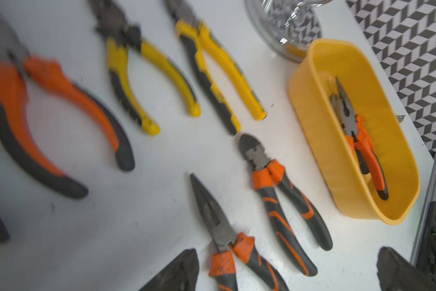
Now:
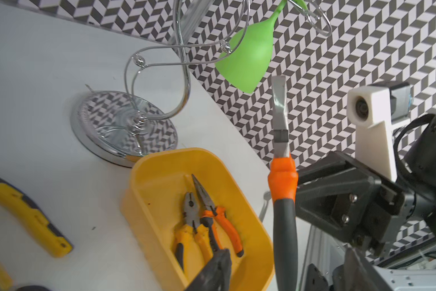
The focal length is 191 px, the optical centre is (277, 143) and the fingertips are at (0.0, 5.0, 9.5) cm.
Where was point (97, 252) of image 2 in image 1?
[277, 126]
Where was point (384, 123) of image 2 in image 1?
out of view
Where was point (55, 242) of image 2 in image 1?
[256, 107]
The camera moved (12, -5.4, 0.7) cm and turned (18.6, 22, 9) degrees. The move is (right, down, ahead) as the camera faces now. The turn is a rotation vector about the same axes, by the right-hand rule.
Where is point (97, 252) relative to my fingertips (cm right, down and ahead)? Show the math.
Same point in image 1: (277, 126)
Lens distortion: small
Corrected for the turn = (277, 126) rotated by (-18.6, -22, -9) degrees = (201, 197)
Disparity in x = 201 − 97 = 104 px
Pixels from centre = 201 − 277 = -76 px
Depth = (focal length × move right − pixels from centre × move ahead) ÷ disparity = (191 × 12 − (-76) × 0.7) ÷ 104 = (2292 − (-53.2)) ÷ 104 = 2345.2 ÷ 104 = 22.5 cm
Right of the camera ≈ -21.4 cm
Down from the camera ≈ 12.0 cm
From the fingertips = (right, down, depth) − fingertips = (-21.4, 12.0, 22.5) − (0.0, 5.0, 9.5) = (-21.4, 7.0, 13.0) cm
Would the fingertips close on that exact spot? no
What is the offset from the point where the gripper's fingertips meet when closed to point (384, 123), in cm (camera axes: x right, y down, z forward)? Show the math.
Same point in image 1: out of view, so can't triangulate
Depth ≈ 16.8 cm
Right of the camera = (x − centre x) × depth ÷ focal length = (384 − 277) × 16.8 ÷ 191 = 9.4 cm
Down from the camera = (y − centre y) × depth ÷ focal length = (123 − 143) × 16.8 ÷ 191 = -1.8 cm
From the fingertips = (right, down, depth) − fingertips = (9.4, -1.8, 16.8) − (0.0, 5.0, 9.5) = (9.4, -6.8, 7.3) cm
Would the fingertips close on that exact spot? no
